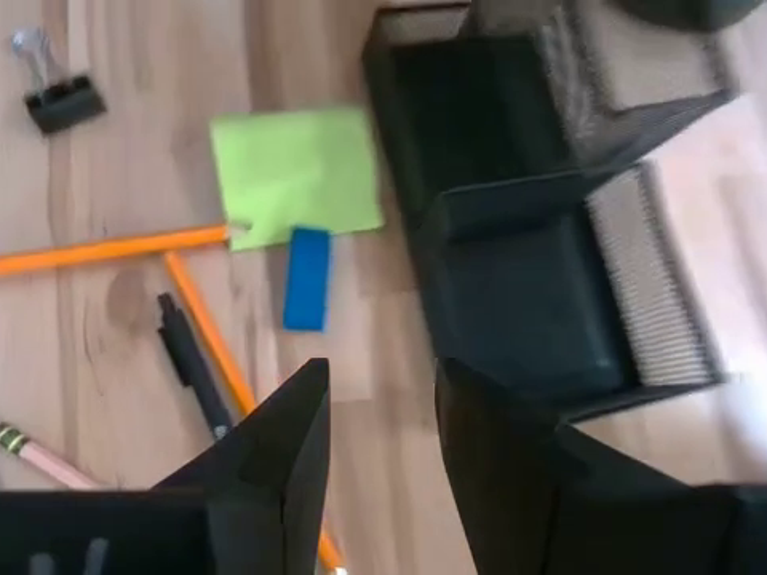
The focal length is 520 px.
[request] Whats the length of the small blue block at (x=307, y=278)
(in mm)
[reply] 49 millimetres
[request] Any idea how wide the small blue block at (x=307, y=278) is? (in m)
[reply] 0.020 metres
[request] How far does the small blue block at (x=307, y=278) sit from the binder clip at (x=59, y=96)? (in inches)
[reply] 5.8 inches
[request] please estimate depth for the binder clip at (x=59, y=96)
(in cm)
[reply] 24.5 centimetres
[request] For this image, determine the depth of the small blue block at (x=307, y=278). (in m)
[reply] 0.245 metres
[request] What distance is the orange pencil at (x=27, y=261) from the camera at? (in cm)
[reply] 22.4 centimetres
